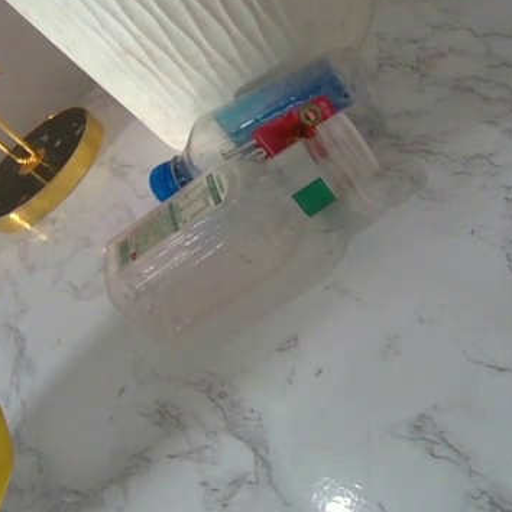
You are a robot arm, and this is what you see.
Q1. how far is the green-and-white label seen at (171,220) away from the gripper tips
A: 23.4 cm
B: 13.0 cm
A1. A

Q2. How far does the blue-and-red label seen at (294,125) sit from the gripper fingertips?
A: 25.3 cm
B: 43.4 cm
A2. A

